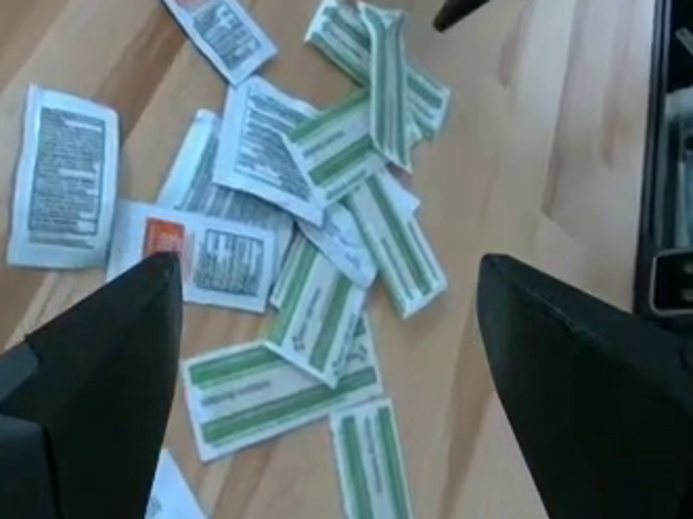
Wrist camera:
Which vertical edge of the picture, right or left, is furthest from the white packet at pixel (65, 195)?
right

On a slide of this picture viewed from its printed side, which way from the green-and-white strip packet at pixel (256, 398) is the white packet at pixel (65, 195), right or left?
left

